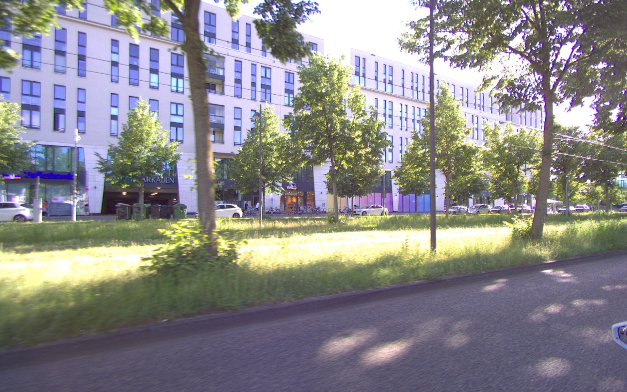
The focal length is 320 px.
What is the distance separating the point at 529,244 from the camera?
8.57 meters

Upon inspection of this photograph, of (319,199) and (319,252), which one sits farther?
(319,199)

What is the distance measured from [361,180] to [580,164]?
2831 cm

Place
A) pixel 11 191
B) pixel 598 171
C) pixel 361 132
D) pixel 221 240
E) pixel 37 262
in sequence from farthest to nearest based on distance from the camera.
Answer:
pixel 598 171 → pixel 11 191 → pixel 361 132 → pixel 37 262 → pixel 221 240

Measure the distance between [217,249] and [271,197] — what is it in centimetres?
3887

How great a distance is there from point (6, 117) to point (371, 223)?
25007 mm

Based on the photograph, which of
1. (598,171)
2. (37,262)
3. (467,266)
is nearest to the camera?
(467,266)

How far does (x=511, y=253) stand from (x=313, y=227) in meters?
10.6

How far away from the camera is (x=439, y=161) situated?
79.0 ft

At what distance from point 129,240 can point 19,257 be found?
3.45 metres

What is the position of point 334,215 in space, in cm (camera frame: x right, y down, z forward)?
(114, 97, 1949)

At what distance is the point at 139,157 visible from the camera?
24506mm

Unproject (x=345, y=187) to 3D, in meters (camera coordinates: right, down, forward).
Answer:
(3.04, -1.01, 33.10)

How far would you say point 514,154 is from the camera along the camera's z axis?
28134 millimetres

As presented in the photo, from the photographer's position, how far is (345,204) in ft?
166

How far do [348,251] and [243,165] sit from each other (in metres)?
22.6

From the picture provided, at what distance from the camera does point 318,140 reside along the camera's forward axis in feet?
63.4

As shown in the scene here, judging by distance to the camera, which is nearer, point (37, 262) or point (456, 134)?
point (37, 262)

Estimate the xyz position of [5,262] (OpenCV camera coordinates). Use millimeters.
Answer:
(-6521, 1287, 6753)

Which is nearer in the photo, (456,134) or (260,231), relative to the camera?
(260,231)

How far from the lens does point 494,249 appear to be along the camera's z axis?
25.6 feet

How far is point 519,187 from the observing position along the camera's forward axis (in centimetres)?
4795

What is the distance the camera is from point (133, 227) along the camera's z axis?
1326cm
